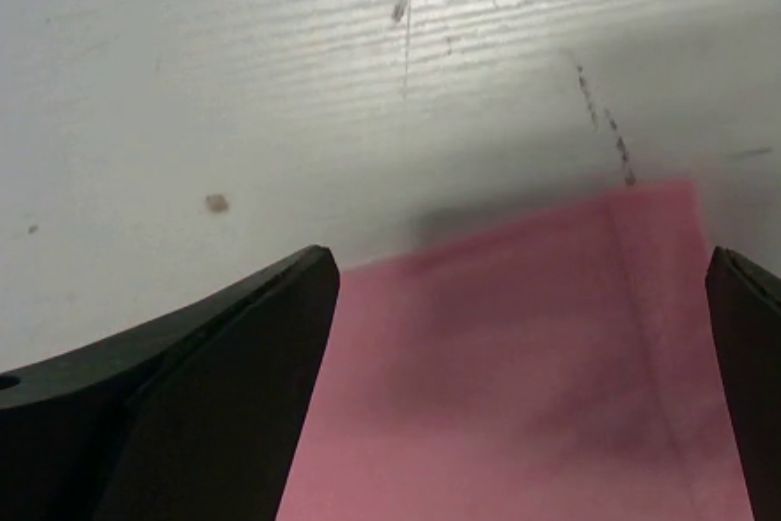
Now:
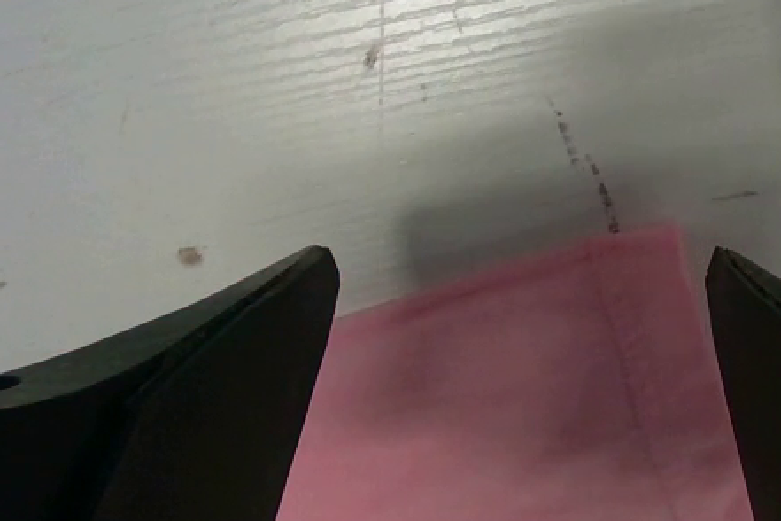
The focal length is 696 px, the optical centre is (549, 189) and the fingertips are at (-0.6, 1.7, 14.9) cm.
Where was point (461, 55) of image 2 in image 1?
[486, 10]
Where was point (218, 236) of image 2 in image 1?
[245, 184]
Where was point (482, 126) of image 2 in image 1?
[504, 80]
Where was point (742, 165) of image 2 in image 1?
[760, 126]
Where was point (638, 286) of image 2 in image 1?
[654, 238]
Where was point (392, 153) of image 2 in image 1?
[415, 104]
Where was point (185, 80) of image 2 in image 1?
[214, 31]
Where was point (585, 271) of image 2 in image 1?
[601, 223]
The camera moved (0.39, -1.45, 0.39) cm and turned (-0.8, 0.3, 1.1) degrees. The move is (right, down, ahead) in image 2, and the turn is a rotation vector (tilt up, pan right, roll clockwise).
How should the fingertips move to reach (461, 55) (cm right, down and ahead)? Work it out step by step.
In image 1: (486, 10)
Lens distortion: small
With the camera's turn undone = (486, 10) rotated by (0.8, -0.3, -1.1) degrees = (479, 1)
Disparity in y = 1 - 55 = -54 px
Pixels from centre = 1 - 189 = -188 px
Depth = (focal length * move down - pixels from centre * move ahead) / disparity = (696 * (-1.45) - (-188) * 0.39) / (-54) = (-1009.2 - (-73.32)) / (-54) = -935.88 / (-54) = 17.3 cm
Right of the camera = (x - centre x) * depth / focal length = (461 - 549) * 17.3 / 696 = -2.2 cm
Down from the camera = (y - centre y) * depth / focal length = (55 - 189) * 17.3 / 696 = -3.3 cm
From the fingertips = (right, down, depth) - fingertips = (-2.2, -3.3, 17.3) - (-0.6, 1.7, 14.9) = (-1.6, -5.0, 2.4) cm
Between the fingers? no
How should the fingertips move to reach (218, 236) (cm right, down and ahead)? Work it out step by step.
In image 1: (245, 184)
Lens distortion: small
With the camera's turn undone = (245, 184) rotated by (0.8, -0.3, -1.1) degrees = (240, 180)
Disparity in y = 180 - 236 = -56 px
Pixels from centre = 180 - 189 = -9 px
Depth = (focal length * move down - pixels from centre * move ahead) / disparity = (696 * (-1.45) - (-9) * 0.39) / (-56) = (-1009.2 - (-3.51)) / (-56) = -1005.69 / (-56) = 18.0 cm
Right of the camera = (x - centre x) * depth / focal length = (218 - 549) * 18.0 / 696 = -8.6 cm
Down from the camera = (y - centre y) * depth / focal length = (236 - 189) * 18.0 / 696 = 1.2 cm
From the fingertips = (right, down, depth) - fingertips = (-8.6, 1.2, 18.0) - (-0.6, 1.7, 14.9) = (-8.0, -0.5, 3.1) cm
Between the fingers? no
